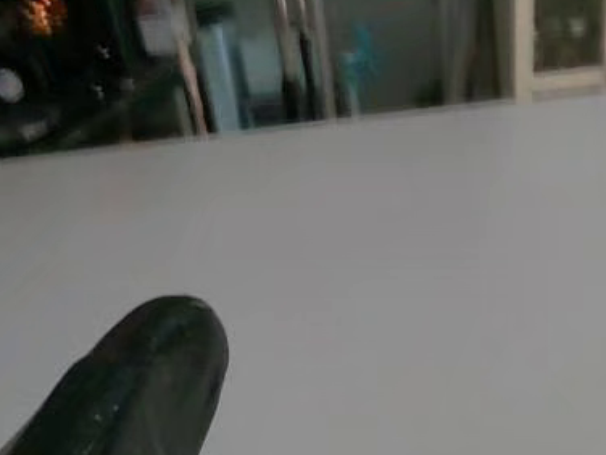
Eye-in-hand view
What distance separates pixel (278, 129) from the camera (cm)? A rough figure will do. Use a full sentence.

Looking through the camera, pixel (278, 129) is about 90 centimetres away.

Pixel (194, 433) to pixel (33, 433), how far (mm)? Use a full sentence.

The direct distance between pixel (194, 433) and pixel (33, 433) works out to 28 millimetres.

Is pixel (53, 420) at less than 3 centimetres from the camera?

No

